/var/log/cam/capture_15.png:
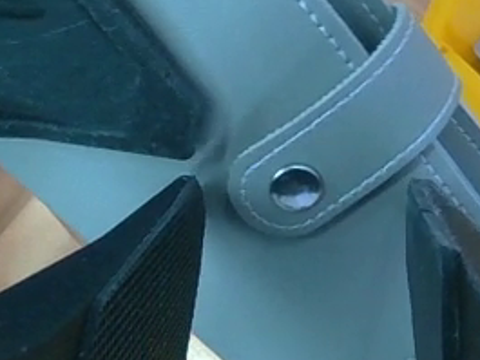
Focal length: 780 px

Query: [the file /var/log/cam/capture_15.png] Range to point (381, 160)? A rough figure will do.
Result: 0.14 metres
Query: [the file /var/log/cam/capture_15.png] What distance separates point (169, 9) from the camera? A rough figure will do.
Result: 0.13 metres
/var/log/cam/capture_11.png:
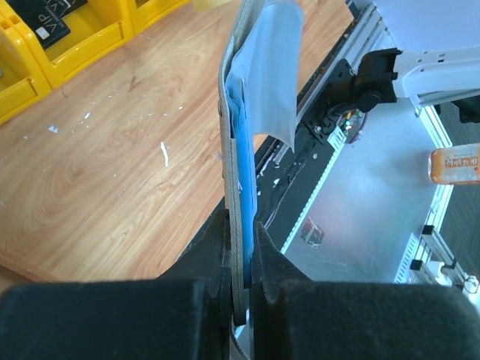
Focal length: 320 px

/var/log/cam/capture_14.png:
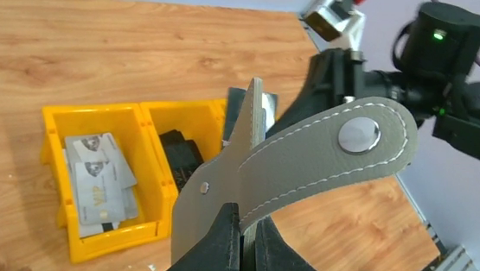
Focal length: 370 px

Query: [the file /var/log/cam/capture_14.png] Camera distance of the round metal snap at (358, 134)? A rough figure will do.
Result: 0.09 metres
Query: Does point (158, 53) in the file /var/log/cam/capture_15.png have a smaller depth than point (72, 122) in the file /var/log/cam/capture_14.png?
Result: Yes
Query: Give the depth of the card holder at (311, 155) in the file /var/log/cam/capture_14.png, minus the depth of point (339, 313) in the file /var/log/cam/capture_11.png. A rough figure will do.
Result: 0.06 metres
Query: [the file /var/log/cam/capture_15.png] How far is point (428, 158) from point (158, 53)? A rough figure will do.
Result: 0.06 metres
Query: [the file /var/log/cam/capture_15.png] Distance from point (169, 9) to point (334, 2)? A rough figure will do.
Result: 0.03 metres
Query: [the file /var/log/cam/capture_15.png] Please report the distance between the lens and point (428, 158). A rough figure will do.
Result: 0.15 metres
